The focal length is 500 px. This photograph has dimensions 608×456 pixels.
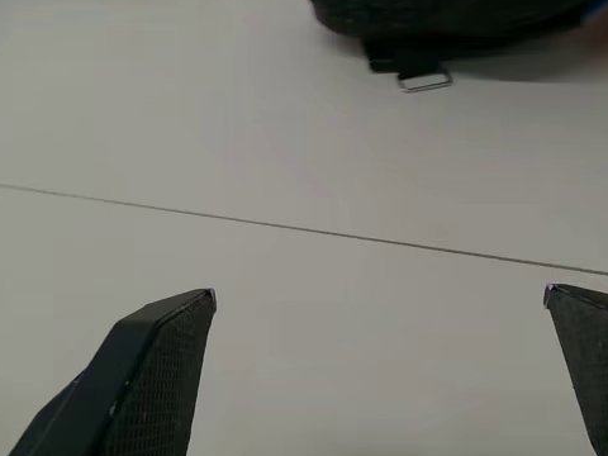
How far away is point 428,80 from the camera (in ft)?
1.115

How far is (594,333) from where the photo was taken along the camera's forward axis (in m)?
0.082

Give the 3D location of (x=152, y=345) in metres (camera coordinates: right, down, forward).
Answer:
(-0.021, 0.017, 0.071)

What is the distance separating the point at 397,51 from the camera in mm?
345

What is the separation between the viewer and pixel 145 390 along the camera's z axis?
6.7cm

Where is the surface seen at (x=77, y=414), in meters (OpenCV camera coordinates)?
(-0.027, 0.023, 0.061)

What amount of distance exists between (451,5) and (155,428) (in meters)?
0.297

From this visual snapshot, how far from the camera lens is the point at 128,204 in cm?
27.2

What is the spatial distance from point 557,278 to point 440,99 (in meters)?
0.156

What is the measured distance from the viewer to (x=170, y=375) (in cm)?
7.6

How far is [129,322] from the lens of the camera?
0.077 meters

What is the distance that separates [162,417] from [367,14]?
1.032ft

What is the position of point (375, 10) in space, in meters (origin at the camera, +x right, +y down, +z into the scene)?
(0.046, -0.138, 0.326)

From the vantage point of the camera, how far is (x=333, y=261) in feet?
0.757

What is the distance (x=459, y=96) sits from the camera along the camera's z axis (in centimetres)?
32.6

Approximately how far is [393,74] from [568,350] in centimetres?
29.0
